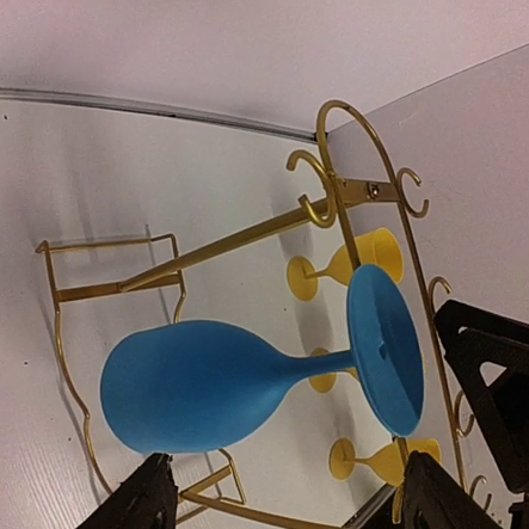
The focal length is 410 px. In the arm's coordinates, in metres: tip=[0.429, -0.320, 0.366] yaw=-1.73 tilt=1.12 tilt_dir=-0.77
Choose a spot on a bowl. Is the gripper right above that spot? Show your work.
Bowl: at (190, 387)
Where the gripper would land: (8, 412)
Gap right in the picture ~ 0.039 m
Gap up in the picture ~ 0.031 m
Picture right, in the arm's axes = (cos(yaw), sin(yaw)) = (cos(-1.73), sin(-1.73)) = (-0.159, -0.987)
Picture up, in the arm's axes = (-sin(yaw), cos(yaw)) = (0.987, -0.159)
Move = gap right * picture right + gap up * picture up = 0.039 * (-0.159, -0.987) + 0.031 * (0.987, -0.159) = (0.024, -0.043) m
Goal = tip + move = (0.429, -0.320) + (0.024, -0.043) = (0.453, -0.363) m
Distance to move = sqrt(0.024**2 + (-0.043)**2) = 0.049 m
Lined up (within 0.02 m)? 0.049 >= 0.02, so no
